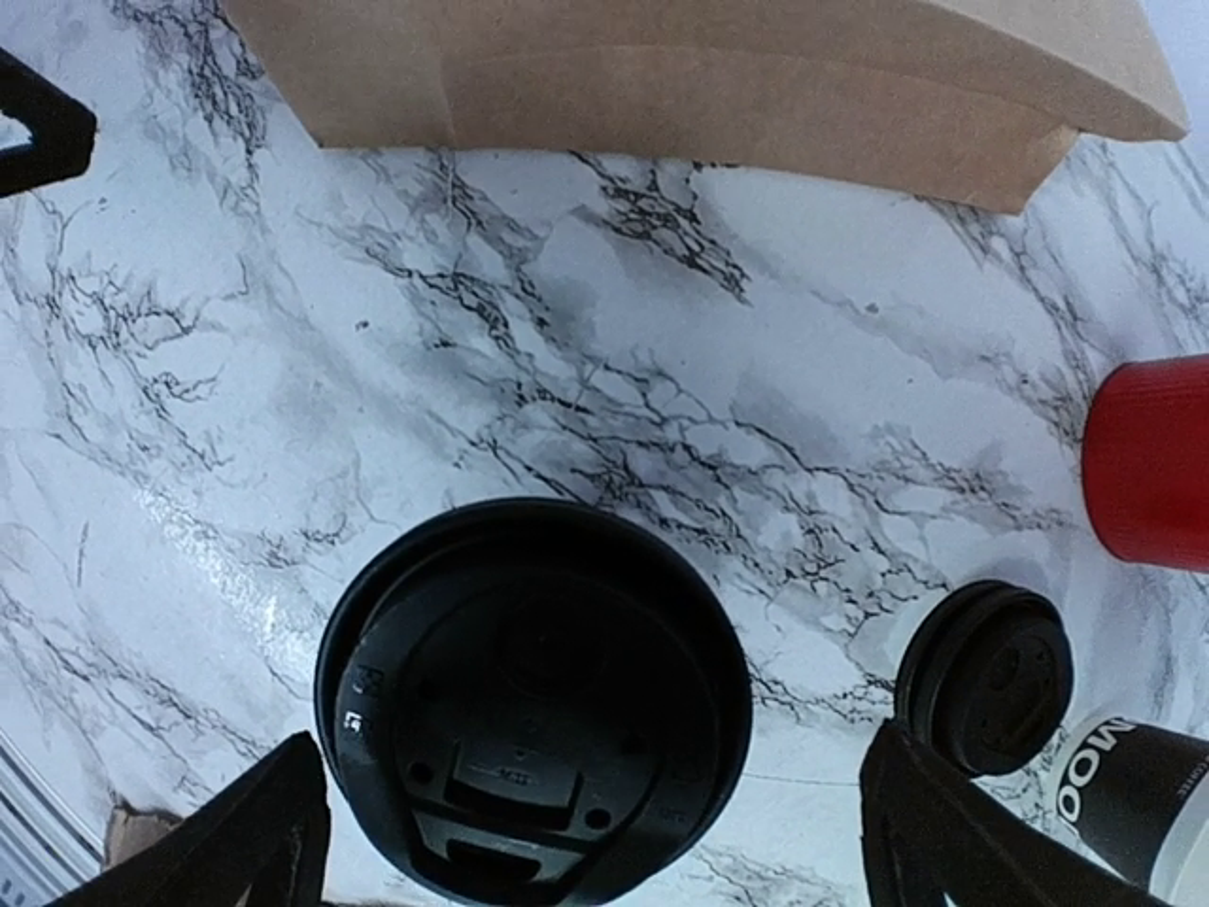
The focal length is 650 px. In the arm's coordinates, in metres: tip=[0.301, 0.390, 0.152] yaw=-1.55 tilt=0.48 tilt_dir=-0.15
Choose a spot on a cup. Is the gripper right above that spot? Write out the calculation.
Cup: at (1147, 424)
Going straight down, the gripper lands at: (588, 743)
Error right in the picture ~ 0.260 m
Error up in the picture ~ 0.063 m
Picture right, in the arm's axes = (cos(yaw), sin(yaw)) = (cos(-1.55), sin(-1.55)) = (0.021, -1.000)
Picture up, in the arm's axes = (-sin(yaw), cos(yaw)) = (1.000, 0.021)
Move = error right * picture right + error up * picture up = 0.260 * (0.021, -1.000) + 0.063 * (1.000, 0.021) = (0.068, -0.259) m
Target = tip + move = (0.301, 0.390) + (0.068, -0.259) = (0.369, 0.131) m
Distance to move = sqrt(0.068**2 + (-0.259)**2) = 0.268 m
Lined up (within 0.02 m)? 0.268 >= 0.02, so no
